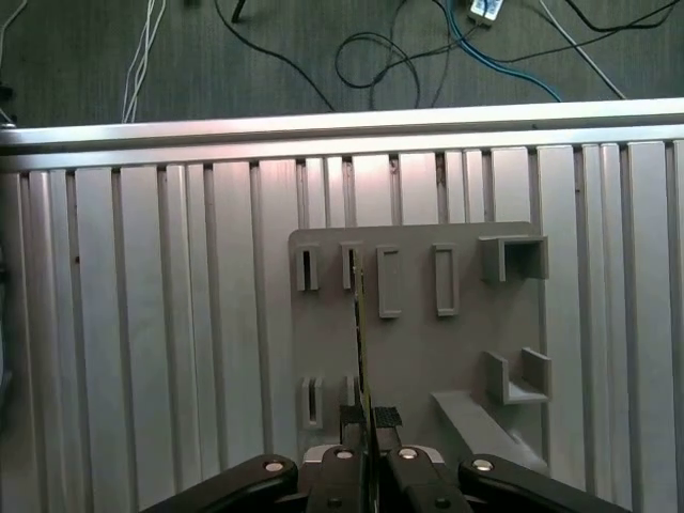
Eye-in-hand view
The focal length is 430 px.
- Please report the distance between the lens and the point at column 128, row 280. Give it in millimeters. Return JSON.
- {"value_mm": 362}
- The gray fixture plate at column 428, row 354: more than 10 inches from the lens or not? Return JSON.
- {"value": true}
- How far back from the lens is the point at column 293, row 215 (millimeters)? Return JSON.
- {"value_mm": 362}
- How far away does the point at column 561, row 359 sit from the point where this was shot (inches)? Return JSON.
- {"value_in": 14.2}
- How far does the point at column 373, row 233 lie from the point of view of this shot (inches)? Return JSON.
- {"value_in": 13.9}
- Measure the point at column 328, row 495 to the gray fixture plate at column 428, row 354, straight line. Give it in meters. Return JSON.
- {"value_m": 0.276}
